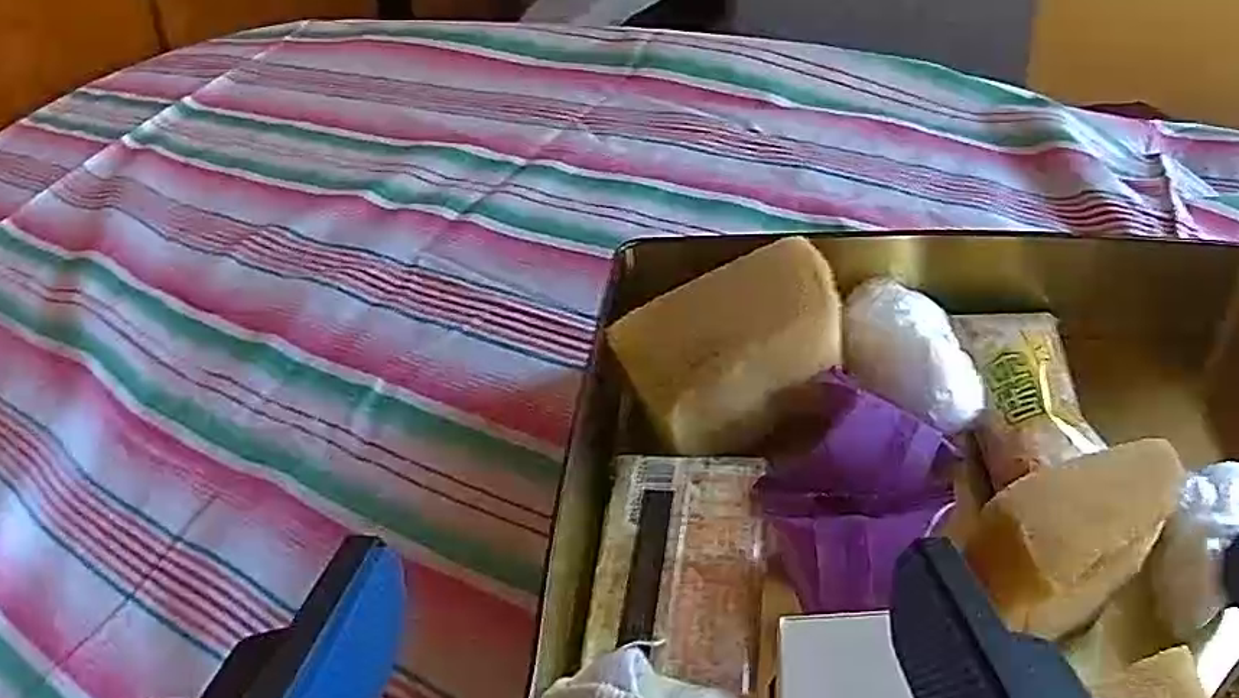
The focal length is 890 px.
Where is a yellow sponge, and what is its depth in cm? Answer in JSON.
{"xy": [716, 353], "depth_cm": 29.3}
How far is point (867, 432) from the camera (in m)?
0.271
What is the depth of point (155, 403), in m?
0.351
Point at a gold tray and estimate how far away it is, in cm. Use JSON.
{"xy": [1189, 340], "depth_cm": 33.7}
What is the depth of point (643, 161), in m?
0.487
